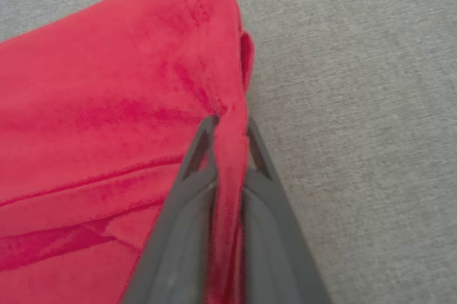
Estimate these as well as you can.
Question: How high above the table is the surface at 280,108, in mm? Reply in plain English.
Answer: The surface at 280,108 is 0 millimetres above the table.

